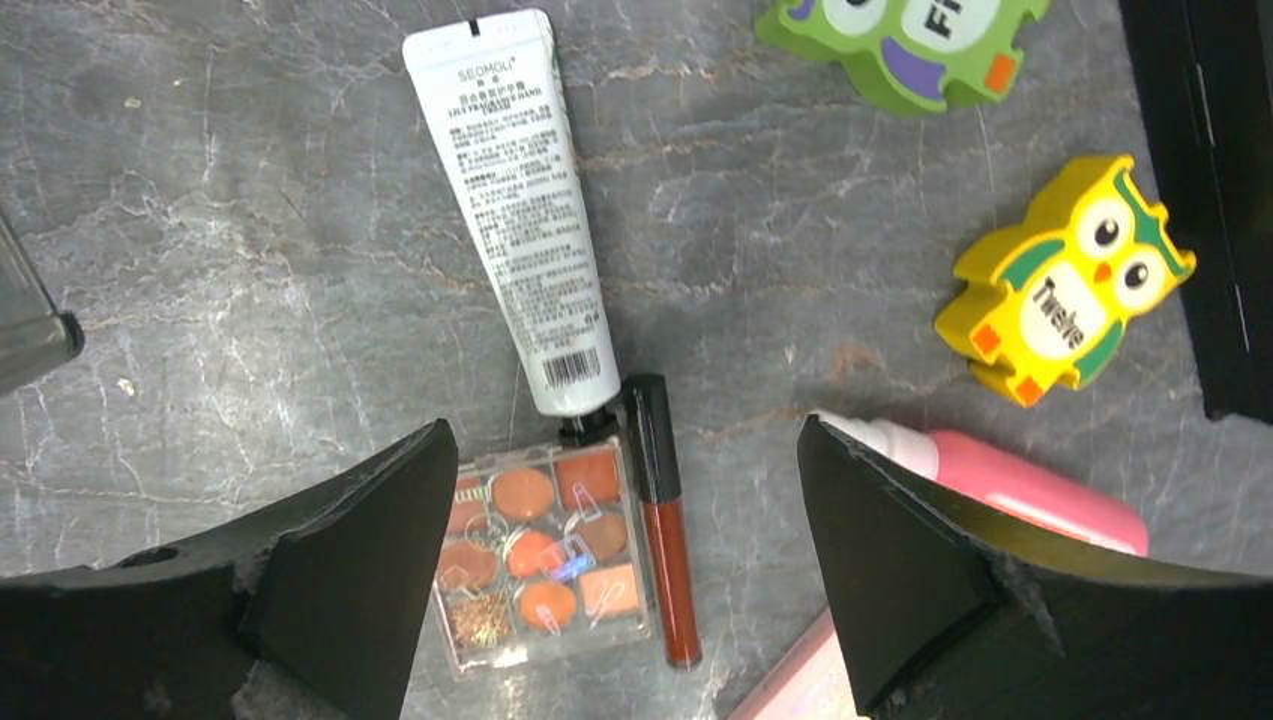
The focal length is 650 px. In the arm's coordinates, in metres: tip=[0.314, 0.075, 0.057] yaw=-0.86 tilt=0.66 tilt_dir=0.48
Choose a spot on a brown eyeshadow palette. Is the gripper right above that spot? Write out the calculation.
Brown eyeshadow palette: pixel (541, 599)
Spot straight below the gripper: (609, 397)
Offset right in the picture ~ -0.021 m
Offset up in the picture ~ -0.073 m
Picture right, in the arm's axes = (cos(yaw), sin(yaw)) = (cos(-0.86), sin(-0.86)) = (0.652, -0.758)
Picture up, in the arm's axes = (-sin(yaw), cos(yaw)) = (0.758, 0.652)
Move = offset right * picture right + offset up * picture up = -0.021 * (0.652, -0.758) + (-0.073) * (0.758, 0.652) = (-0.069, -0.032) m
Goal = tip + move = (0.314, 0.075) + (-0.069, -0.032) = (0.245, 0.043) m
Length of the move = sqrt((-0.069)**2 + (-0.032)**2) = 0.076 m
Lined up (within 0.02 m)? 0.076 >= 0.02, so no
